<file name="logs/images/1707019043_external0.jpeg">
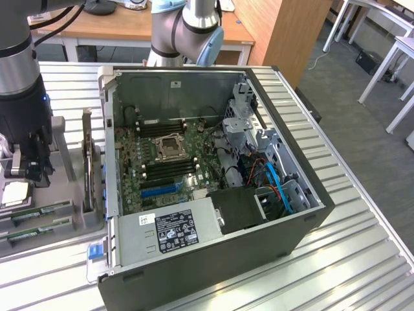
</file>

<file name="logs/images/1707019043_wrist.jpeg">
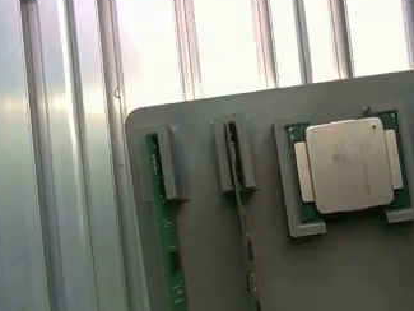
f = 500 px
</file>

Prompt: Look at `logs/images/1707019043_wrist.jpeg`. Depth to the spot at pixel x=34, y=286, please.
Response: Around 0.257 meters.

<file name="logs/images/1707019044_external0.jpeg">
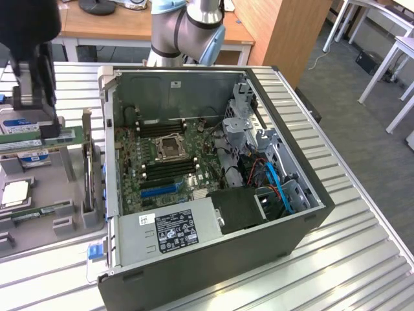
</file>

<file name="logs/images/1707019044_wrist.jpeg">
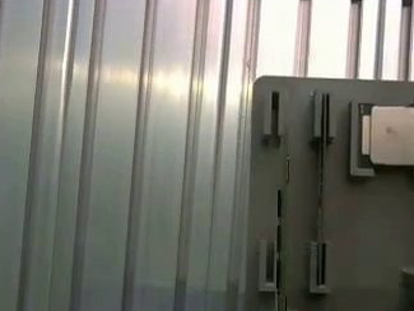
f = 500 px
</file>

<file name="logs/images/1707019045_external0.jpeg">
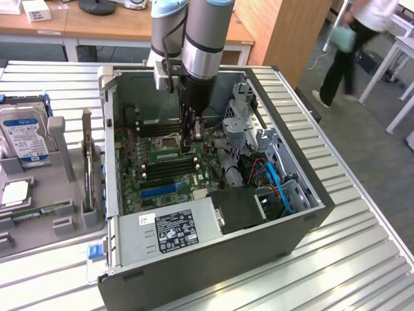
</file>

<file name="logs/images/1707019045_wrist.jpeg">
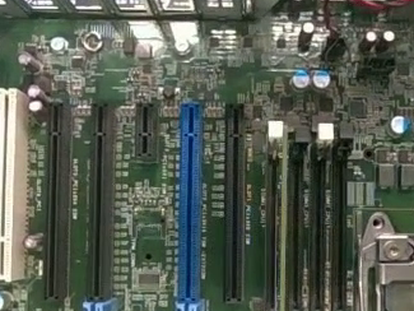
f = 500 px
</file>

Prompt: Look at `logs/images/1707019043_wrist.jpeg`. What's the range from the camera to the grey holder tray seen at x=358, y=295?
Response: Roughly 0.238 meters.

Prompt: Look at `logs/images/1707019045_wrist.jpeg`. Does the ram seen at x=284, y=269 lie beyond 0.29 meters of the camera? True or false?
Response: False

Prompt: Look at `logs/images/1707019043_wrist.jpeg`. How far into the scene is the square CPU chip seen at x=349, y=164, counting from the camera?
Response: Close to 0.234 meters.

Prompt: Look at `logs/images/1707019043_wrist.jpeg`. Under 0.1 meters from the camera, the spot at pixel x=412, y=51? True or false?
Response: False

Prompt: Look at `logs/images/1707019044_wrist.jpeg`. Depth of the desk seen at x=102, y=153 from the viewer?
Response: I'd estimate 0.395 meters.

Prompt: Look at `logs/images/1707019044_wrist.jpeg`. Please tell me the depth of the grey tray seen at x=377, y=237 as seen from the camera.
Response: 0.360 meters.

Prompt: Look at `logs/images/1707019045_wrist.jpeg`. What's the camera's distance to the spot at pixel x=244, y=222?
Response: 0.231 meters or so.

